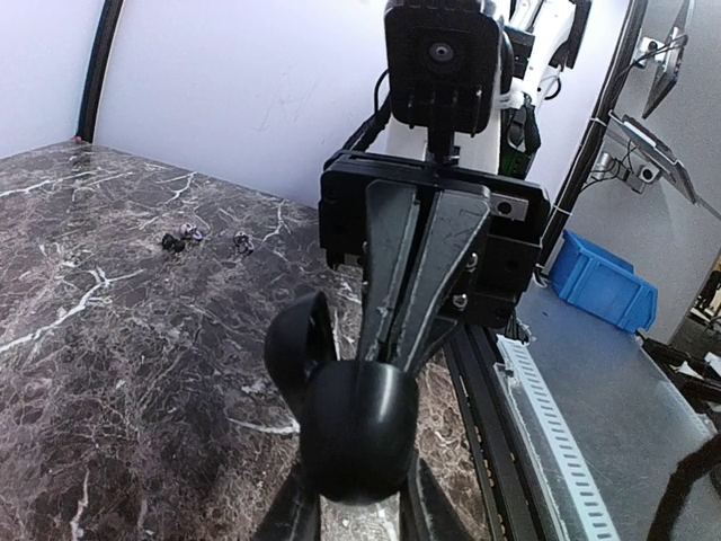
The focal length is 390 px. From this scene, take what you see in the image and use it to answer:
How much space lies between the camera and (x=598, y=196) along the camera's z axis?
2.730ft

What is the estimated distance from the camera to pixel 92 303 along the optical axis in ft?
0.877

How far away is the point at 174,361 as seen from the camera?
0.252 meters

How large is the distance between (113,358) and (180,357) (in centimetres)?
5.1

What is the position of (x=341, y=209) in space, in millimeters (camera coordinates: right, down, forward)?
(-4, -27, 166)

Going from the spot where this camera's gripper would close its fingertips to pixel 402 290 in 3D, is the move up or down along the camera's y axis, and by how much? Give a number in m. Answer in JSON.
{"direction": "up", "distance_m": 0.048}

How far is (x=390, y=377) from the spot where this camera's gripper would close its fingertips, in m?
0.041

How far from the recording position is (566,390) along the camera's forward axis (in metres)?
0.385

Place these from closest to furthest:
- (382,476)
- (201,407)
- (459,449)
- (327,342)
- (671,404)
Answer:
(382,476)
(327,342)
(201,407)
(459,449)
(671,404)

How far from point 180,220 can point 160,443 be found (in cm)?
32.7

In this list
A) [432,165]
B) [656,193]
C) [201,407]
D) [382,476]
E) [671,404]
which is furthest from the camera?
[656,193]

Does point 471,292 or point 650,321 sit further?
point 650,321

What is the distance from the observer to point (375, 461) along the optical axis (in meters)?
0.064

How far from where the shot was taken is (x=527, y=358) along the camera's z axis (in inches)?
16.73

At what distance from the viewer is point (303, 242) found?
0.516m

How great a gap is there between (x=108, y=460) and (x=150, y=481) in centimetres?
2.7

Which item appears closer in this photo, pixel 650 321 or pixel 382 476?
pixel 382 476

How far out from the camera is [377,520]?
19.4 centimetres

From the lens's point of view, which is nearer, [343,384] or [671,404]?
[343,384]

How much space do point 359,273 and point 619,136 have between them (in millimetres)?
635

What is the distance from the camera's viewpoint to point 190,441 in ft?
0.662

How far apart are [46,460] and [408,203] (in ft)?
0.735

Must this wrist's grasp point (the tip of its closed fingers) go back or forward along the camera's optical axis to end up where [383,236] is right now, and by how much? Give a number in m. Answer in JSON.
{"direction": "forward", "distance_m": 0.041}

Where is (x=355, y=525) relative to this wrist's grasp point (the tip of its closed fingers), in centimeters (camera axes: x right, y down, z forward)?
(0.0, 8.9, 9.4)

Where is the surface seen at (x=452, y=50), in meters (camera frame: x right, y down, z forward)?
(0.030, -0.066, 0.100)

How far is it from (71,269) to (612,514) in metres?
0.518

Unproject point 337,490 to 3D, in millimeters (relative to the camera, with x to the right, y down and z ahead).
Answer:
(-3, 41, 65)
